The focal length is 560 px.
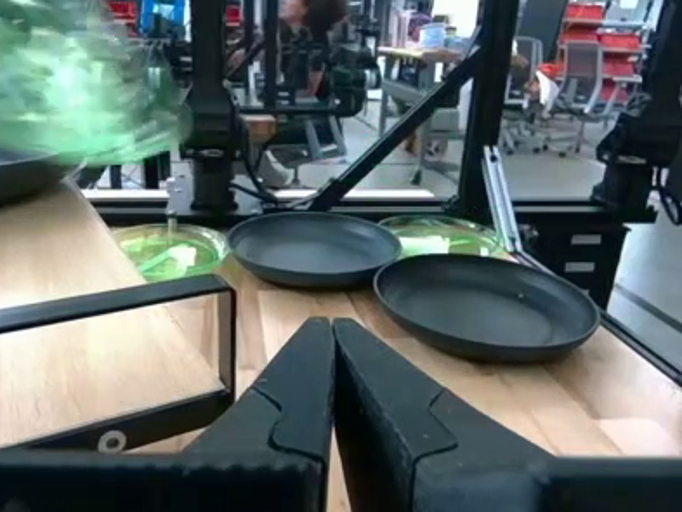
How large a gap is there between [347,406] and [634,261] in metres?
3.03

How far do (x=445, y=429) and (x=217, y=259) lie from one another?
545mm

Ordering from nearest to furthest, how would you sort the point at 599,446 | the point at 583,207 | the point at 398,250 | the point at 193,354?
the point at 193,354 < the point at 599,446 < the point at 398,250 < the point at 583,207

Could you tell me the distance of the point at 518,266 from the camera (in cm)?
58.0

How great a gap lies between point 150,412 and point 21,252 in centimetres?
12.4

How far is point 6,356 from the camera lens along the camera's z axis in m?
0.16

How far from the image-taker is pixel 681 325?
2197 mm

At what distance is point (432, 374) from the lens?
1.425 feet

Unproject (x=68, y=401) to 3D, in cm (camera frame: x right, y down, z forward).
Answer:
(-7.7, 4.1, 15.1)

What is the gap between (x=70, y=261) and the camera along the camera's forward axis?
0.751 feet

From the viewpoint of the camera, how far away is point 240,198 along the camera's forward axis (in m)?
0.77

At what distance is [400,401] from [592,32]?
211.71 inches

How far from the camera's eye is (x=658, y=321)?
88.73 inches

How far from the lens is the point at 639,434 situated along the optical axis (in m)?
0.39

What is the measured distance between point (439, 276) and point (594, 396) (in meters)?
0.19

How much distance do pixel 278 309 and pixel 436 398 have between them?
17.60 inches

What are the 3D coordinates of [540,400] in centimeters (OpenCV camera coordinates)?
(14.0, 10.2, 41.6)

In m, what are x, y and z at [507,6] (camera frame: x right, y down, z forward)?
(0.198, -0.300, 0.688)

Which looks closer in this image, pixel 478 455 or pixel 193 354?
pixel 478 455

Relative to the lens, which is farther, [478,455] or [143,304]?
[143,304]

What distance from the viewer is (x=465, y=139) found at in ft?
2.46

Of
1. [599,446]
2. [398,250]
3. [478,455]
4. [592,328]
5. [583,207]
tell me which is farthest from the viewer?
[583,207]

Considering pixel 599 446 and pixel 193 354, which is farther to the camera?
pixel 599 446
